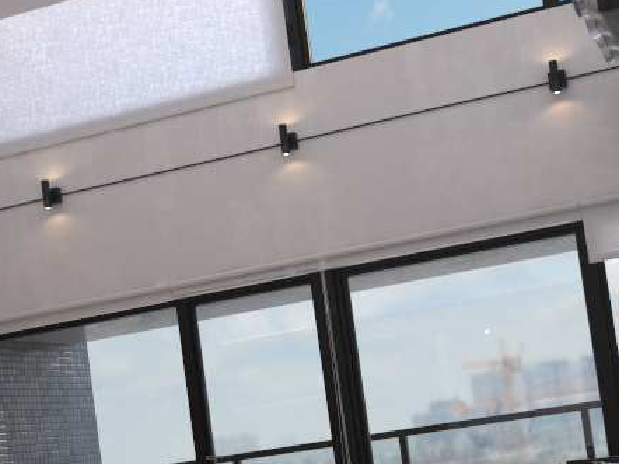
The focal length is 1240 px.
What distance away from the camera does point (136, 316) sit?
8.22 m

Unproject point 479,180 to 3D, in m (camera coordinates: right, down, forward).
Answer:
(1.01, -0.31, 7.36)

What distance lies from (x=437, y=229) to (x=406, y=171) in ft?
1.33

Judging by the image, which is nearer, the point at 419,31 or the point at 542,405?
the point at 542,405

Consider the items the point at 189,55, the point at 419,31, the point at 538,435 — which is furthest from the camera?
the point at 189,55

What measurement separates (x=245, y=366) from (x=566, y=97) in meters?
2.59

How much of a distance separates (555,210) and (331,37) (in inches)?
72.7

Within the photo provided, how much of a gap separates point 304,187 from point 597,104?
186 cm

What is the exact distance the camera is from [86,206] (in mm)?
8380

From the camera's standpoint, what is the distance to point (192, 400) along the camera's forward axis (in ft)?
26.2

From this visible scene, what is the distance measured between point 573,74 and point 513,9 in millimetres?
579

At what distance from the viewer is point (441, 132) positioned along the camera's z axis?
295 inches

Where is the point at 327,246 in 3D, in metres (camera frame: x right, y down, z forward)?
(0.11, 0.09, 7.69)

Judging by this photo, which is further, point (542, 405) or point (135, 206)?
point (135, 206)

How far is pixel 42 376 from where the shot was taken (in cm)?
844

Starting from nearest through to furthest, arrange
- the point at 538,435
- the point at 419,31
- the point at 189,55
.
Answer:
the point at 538,435, the point at 419,31, the point at 189,55

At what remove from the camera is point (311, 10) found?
7992 mm

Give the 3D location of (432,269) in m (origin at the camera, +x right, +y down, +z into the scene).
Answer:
(0.74, 0.23, 7.50)

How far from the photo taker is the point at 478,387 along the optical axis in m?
7.29

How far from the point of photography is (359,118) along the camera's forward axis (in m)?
7.71

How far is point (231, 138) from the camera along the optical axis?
26.3ft

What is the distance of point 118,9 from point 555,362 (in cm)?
369

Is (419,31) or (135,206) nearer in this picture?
(419,31)
